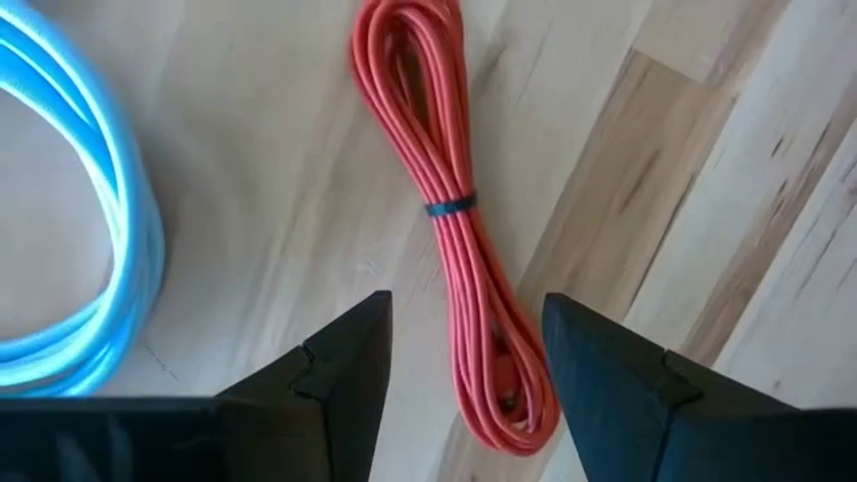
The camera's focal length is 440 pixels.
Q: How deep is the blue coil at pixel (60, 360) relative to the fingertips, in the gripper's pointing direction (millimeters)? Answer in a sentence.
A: To be level with the blue coil at pixel (60, 360), the gripper must still advance 13 millimeters.
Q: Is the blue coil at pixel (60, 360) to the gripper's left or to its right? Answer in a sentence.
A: For alignment with the blue coil at pixel (60, 360), the direction of travel is left.
